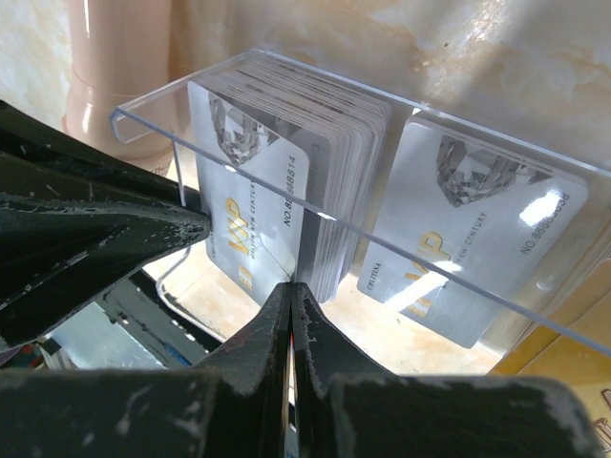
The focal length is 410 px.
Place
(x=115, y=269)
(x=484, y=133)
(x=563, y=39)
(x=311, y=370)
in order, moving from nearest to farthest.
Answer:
(x=311, y=370)
(x=563, y=39)
(x=484, y=133)
(x=115, y=269)

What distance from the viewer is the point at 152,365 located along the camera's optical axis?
48.6 centimetres

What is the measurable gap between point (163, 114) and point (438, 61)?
86 mm

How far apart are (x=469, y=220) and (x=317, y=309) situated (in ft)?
0.194

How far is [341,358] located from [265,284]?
86mm

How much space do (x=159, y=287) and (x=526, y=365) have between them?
0.968 feet

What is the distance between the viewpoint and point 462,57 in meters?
0.115

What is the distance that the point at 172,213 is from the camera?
145 mm

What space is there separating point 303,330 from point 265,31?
10.6 cm

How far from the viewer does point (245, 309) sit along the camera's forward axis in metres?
0.281

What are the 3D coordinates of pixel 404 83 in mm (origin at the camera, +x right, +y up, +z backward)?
(31, 45, -129)

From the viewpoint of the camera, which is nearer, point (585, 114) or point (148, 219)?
point (585, 114)

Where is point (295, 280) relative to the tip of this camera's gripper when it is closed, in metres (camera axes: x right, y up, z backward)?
(0.001, 0.003, -0.001)

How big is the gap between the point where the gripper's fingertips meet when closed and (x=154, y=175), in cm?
6.7

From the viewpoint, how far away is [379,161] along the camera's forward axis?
0.145m

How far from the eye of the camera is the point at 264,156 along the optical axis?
124 mm

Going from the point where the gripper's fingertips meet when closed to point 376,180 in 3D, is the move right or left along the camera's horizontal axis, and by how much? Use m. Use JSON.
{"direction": "right", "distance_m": 0.031}

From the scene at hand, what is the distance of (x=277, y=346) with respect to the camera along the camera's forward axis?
0.289ft

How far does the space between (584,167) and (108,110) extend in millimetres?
162

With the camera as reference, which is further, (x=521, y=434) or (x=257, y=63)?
(x=257, y=63)

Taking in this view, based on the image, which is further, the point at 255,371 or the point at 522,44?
the point at 522,44

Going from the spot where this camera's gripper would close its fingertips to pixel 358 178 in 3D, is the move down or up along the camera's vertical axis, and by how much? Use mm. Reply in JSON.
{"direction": "up", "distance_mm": 38}

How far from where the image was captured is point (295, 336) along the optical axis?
0.096m

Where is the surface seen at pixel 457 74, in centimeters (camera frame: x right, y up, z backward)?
(4.4, 4.4, -11.8)

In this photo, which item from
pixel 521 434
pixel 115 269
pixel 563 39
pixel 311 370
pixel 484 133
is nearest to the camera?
pixel 521 434

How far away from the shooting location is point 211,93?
0.125m

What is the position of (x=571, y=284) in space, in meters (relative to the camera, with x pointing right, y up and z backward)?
(0.066, -0.014, -0.101)
